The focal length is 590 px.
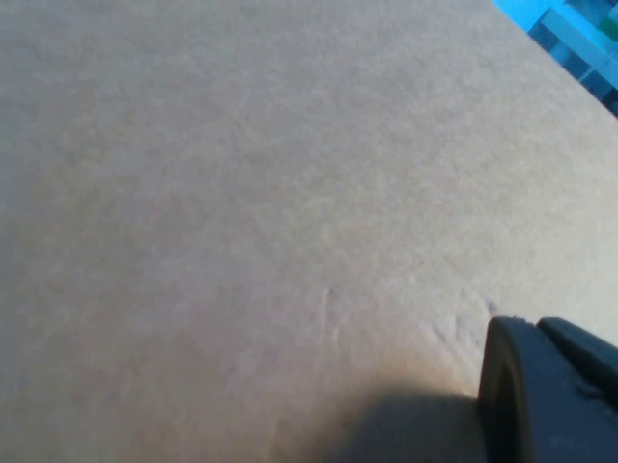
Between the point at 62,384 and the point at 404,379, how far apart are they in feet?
0.227

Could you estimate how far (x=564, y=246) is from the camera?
0.174 m

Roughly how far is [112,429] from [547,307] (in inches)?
4.36

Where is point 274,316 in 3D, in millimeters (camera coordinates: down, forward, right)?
(18, 131, -8)

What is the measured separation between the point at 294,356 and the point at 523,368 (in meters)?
0.050

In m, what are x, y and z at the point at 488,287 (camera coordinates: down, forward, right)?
(0.013, 0.154, 0.046)

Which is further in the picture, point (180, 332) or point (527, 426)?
point (180, 332)

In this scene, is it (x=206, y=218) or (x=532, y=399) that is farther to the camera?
(x=206, y=218)

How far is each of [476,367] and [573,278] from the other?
5.0cm

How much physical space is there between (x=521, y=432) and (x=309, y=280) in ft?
0.219

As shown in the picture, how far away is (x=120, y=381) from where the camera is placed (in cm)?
11.3

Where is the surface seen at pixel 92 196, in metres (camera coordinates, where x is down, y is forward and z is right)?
(-0.009, 0.136, -0.050)

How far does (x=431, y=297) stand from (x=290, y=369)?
0.141ft

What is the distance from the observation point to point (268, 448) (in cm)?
11.4

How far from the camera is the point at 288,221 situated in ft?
0.485

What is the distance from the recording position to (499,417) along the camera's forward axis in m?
0.104

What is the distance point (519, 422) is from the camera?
0.278 feet

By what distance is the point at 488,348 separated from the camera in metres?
0.114

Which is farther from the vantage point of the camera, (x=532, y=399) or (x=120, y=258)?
(x=120, y=258)

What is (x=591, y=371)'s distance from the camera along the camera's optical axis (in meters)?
0.094

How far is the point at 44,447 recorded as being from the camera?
103mm
